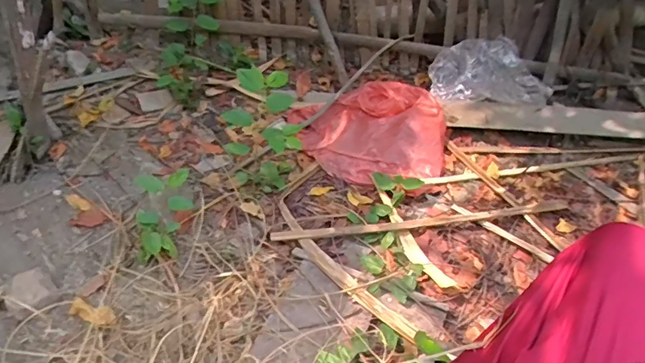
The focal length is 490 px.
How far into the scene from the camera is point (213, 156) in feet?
3.841

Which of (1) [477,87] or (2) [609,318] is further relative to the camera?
(1) [477,87]

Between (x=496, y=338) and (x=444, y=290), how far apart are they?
11.43 inches

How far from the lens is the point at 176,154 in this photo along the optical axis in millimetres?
1179

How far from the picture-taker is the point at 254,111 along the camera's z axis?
133.0 centimetres

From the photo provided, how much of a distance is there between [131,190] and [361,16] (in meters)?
0.785

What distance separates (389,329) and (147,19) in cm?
107.5

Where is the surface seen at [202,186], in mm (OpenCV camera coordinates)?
(-269, 11, 1094)

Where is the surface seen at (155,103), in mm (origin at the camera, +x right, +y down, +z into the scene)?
(-439, -205, 1281)

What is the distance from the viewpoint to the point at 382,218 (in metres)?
1.072

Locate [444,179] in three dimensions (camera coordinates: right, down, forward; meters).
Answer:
(0.300, -0.006, 1.193)

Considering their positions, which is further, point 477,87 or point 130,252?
point 477,87

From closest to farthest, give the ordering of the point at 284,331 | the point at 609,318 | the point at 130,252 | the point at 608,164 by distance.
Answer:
the point at 609,318 → the point at 284,331 → the point at 130,252 → the point at 608,164

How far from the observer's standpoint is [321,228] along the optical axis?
1010mm

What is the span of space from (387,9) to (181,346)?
102.7 centimetres

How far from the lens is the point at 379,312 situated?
874mm

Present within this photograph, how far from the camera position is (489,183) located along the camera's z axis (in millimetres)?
1190

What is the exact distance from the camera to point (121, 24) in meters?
1.399

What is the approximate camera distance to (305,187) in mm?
1126

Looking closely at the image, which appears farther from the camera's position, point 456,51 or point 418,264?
point 456,51

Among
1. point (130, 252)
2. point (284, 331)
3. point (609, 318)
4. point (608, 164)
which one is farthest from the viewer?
point (608, 164)

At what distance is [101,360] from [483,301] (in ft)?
2.250

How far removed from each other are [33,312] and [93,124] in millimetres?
535
